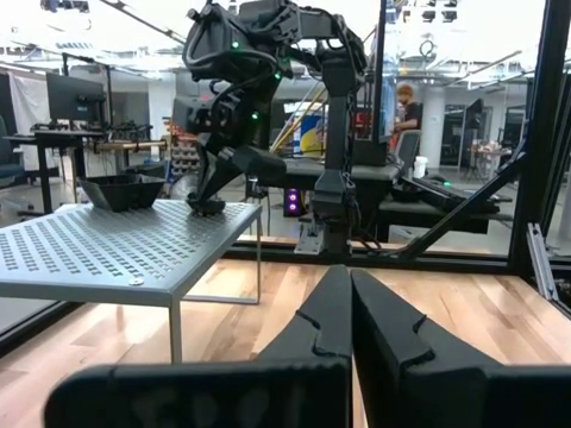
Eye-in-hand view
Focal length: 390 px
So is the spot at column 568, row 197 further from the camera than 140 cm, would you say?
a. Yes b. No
a
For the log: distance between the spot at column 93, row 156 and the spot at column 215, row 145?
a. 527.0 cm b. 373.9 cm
b
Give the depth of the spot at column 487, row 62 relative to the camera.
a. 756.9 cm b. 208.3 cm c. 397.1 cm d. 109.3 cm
c
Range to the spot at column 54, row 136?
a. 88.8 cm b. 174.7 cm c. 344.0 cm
c
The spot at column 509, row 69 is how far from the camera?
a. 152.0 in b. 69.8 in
a
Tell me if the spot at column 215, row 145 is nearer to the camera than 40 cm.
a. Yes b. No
b
